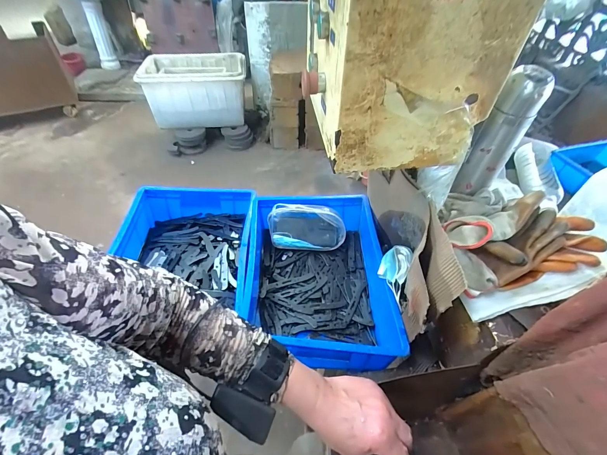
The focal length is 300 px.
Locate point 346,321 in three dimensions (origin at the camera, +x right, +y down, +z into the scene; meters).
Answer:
(0.097, 0.213, 0.682)

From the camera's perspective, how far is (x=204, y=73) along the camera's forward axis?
5.975 feet

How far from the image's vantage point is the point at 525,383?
1.115ft

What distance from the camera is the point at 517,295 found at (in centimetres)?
44.2

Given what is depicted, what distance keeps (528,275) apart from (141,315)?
1.738 ft

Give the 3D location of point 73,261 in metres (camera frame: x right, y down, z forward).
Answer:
(-0.171, 0.025, 0.223)

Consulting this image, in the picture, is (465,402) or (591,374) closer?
(591,374)

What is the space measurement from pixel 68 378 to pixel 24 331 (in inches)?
1.34

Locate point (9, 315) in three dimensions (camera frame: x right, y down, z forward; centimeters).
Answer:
(-15.5, 4.6, 15.9)

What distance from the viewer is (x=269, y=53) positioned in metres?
2.29

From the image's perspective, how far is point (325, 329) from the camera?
2.187 ft

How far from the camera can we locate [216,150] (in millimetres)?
2153

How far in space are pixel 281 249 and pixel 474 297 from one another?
1.550 ft

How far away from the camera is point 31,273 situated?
18.0 cm

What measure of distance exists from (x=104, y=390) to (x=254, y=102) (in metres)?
2.62

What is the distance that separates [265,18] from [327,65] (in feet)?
7.03

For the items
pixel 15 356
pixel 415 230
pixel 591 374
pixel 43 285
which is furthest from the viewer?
pixel 415 230

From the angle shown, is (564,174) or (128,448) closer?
(128,448)

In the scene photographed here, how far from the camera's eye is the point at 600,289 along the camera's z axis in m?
0.33

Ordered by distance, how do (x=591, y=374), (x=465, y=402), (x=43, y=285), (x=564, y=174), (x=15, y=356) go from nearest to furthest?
(x=15, y=356), (x=43, y=285), (x=591, y=374), (x=465, y=402), (x=564, y=174)

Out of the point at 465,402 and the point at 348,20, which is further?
the point at 465,402

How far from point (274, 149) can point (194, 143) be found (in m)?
0.59

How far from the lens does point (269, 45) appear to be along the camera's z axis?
2.31 meters
